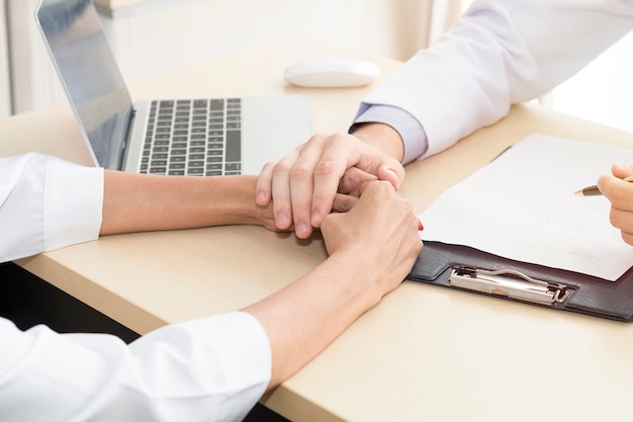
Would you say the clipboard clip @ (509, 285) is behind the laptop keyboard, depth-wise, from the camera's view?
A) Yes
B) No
B) No

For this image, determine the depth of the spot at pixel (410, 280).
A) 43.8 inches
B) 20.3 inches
A) 43.8 inches

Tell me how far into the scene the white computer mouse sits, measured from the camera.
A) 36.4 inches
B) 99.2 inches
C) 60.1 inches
C) 60.1 inches

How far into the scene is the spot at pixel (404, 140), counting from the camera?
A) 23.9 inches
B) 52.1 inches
B) 52.1 inches

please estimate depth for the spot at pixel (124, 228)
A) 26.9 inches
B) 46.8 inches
B) 46.8 inches

